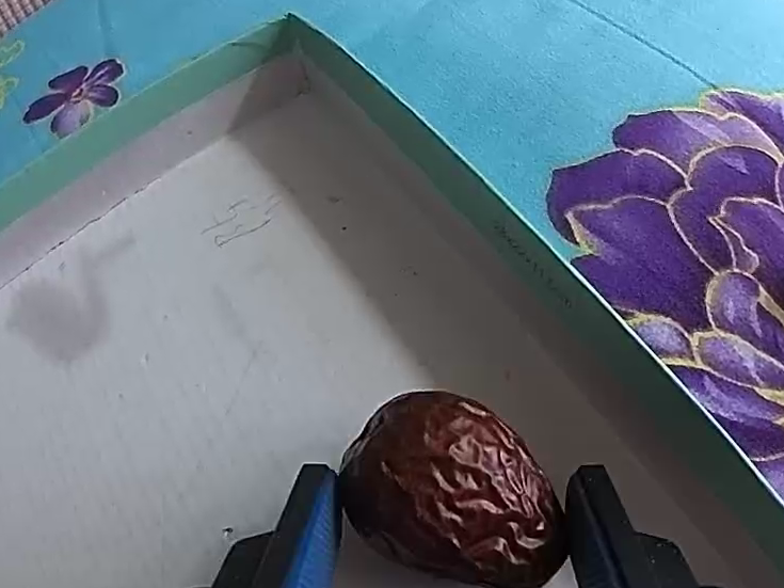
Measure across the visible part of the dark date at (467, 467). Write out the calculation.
True size ≈ 3.2 cm
Endpoints: (432, 574), (487, 409)
Size in the image = √((487 - 432)² + (574 - 409)²) = 174 px
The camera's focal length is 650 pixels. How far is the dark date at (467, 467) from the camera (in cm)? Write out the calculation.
Depth = focal length × true size / size in the image = 650 × 3.2 / 174 = 12.0 cm
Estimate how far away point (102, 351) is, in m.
0.165
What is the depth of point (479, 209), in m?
0.151
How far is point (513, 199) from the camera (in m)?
0.174
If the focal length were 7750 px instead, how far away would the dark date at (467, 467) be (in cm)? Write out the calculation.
Depth = focal length × true size / size in the image = 7750 × 3.2 / 174 = 142.5 cm
